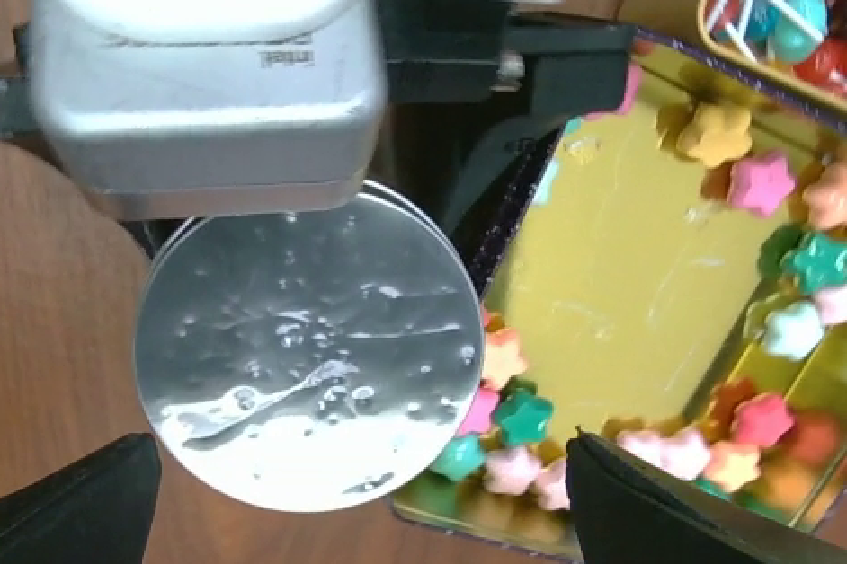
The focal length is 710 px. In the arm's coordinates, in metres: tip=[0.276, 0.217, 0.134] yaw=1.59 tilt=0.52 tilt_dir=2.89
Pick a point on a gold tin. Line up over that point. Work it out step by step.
Gold tin: at (623, 281)
Spot straight below the gripper: (343, 396)
Offset right in the image ≈ 0.121 m
Offset up in the image ≈ -0.001 m
Image right, in the arm's axes = (cos(yaw), sin(yaw)) = (cos(1.59), sin(1.59)) = (-0.019, 1.000)
Image up, in the arm's axes = (-sin(yaw), cos(yaw)) = (-1.000, -0.019)
Move = offset right * image right + offset up * image up = 0.121 * (-0.019, 1.000) + (-0.001) * (-1.000, -0.019) = (-0.001, 0.121) m
Target = tip + move = (0.276, 0.217) + (-0.001, 0.121) = (0.275, 0.338) m
Length of the move = sqrt((-0.001)^2 + 0.121^2) = 0.121 m
Already lined up (within 0.02 m)? 0.121 >= 0.02, so no
